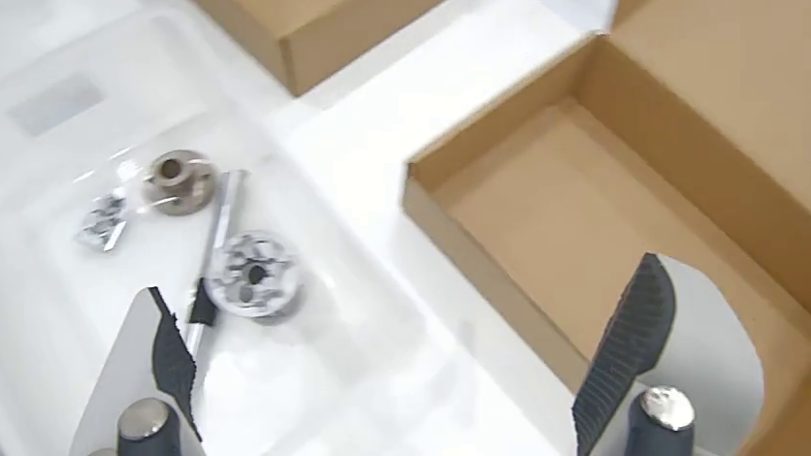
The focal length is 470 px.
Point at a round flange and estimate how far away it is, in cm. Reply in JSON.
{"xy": [181, 181], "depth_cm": 34.3}
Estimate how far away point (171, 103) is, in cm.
38.6
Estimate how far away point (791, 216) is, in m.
0.33
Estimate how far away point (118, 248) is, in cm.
34.0
